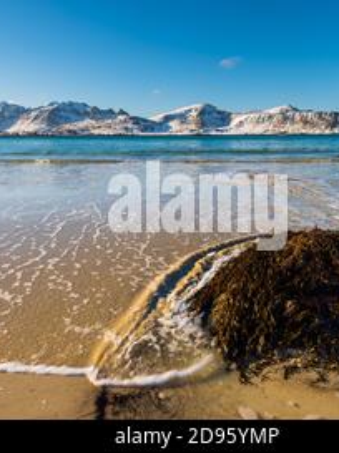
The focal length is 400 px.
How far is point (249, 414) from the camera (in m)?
3.037
